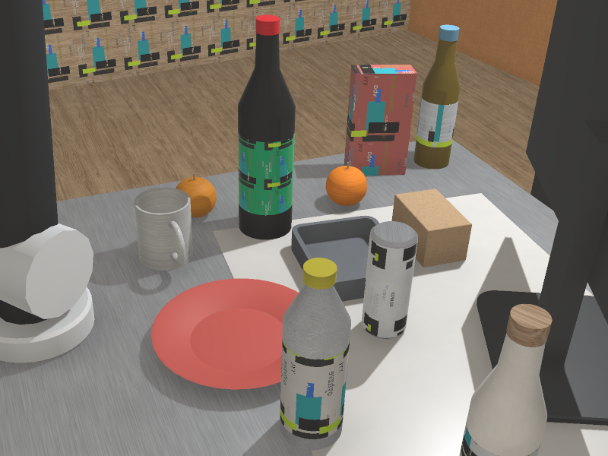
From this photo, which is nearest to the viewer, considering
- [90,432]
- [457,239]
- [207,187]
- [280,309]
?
[90,432]

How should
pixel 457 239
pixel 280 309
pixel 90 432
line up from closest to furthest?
1. pixel 90 432
2. pixel 280 309
3. pixel 457 239

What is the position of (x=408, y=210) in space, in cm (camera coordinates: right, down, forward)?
(14.3, -2.3, 104.0)

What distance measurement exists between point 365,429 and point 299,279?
267 mm

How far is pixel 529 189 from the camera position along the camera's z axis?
2823 millimetres

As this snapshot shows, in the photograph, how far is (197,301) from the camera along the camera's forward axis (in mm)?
920

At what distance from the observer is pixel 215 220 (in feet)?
3.637

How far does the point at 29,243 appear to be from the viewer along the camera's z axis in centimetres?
78.5

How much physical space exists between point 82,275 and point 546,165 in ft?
1.904

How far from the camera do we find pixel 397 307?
34.07 inches

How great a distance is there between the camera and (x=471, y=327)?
916mm

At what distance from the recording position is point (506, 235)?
110.1cm

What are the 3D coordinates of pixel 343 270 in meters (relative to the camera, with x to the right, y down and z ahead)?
(0.053, 0.056, 1.006)

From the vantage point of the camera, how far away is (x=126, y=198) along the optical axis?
1.154 meters

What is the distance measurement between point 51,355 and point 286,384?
0.286 metres

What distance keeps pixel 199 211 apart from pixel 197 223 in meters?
0.021

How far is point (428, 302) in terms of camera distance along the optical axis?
956mm

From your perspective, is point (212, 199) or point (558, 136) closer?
point (558, 136)

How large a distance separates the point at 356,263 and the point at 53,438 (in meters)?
0.448

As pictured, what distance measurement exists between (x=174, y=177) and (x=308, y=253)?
1891 mm

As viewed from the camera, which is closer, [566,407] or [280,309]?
[566,407]

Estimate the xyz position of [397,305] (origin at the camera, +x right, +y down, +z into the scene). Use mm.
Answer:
(107, 88, 865)
